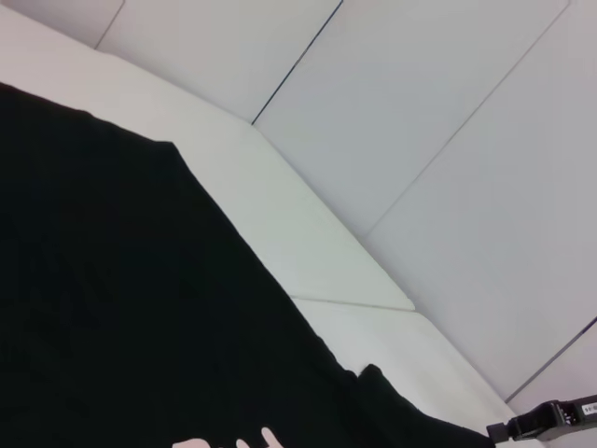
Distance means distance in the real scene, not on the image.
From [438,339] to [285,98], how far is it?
1.949ft

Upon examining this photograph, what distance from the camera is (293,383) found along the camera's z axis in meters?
0.523

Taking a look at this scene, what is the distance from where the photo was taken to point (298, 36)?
1159 mm

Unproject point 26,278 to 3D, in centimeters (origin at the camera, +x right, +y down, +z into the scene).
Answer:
(-18.5, 3.6, 40.0)

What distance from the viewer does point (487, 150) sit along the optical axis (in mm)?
963

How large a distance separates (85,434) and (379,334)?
504 millimetres

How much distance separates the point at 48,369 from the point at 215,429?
0.123m

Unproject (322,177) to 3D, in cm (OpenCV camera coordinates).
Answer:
(6.1, -10.1, 114.9)

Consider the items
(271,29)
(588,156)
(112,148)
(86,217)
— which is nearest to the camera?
(86,217)

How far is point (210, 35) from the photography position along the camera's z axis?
105.8 centimetres

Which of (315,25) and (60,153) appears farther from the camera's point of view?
(315,25)

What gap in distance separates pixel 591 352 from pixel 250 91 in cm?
78.8

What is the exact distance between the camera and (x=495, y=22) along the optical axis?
3.191ft

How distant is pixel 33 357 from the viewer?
0.349 m

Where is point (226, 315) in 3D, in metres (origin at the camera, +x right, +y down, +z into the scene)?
(-0.062, 0.083, 0.539)

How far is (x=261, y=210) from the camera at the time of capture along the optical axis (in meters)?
0.855

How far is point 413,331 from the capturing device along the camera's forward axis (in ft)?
2.905

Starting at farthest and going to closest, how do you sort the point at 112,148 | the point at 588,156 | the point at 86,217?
the point at 588,156 > the point at 112,148 > the point at 86,217

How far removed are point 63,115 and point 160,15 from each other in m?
0.413

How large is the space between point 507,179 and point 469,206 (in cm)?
7.5

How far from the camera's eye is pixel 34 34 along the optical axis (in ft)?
2.643

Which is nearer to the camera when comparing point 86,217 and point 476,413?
point 86,217

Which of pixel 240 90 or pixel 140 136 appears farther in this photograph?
pixel 240 90
